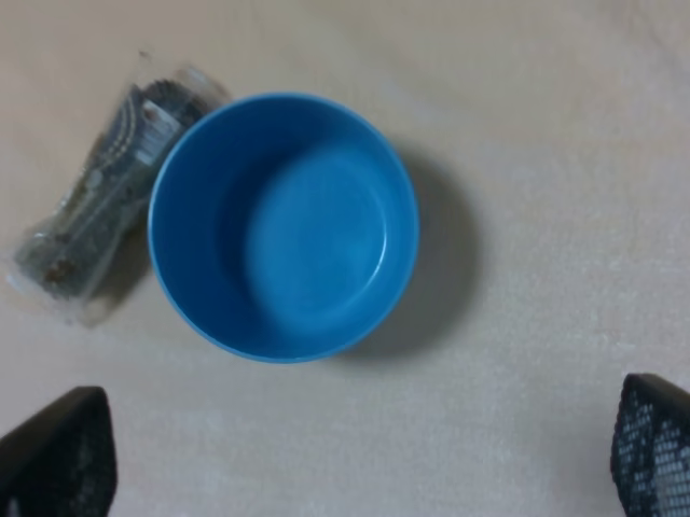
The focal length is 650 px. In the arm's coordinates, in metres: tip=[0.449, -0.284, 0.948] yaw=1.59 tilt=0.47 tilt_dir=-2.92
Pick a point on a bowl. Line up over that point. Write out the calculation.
Bowl: at (283, 227)
Where the gripper would land: (379, 345)
Error right in the picture ≈ -0.049 m
Error up in the picture ≈ 0.059 m
Picture right, in the arm's axes = (cos(yaw), sin(yaw)) = (cos(1.59), sin(1.59)) = (-0.019, 1.000)
Picture up, in the arm's axes = (-sin(yaw), cos(yaw)) = (-1.000, -0.019)
Move = error right × picture right + error up × picture up = -0.049 × (-0.019, 1.000) + 0.059 × (-1.000, -0.019) = (-0.058, -0.050) m
New position = tip + move = (0.449, -0.284) + (-0.058, -0.050) = (0.391, -0.334) m
Distance to move = √((-0.058)² + (-0.050)²) = 0.077 m
Already lined up (within 0.02 m)? 0.077 ≥ 0.02, so no
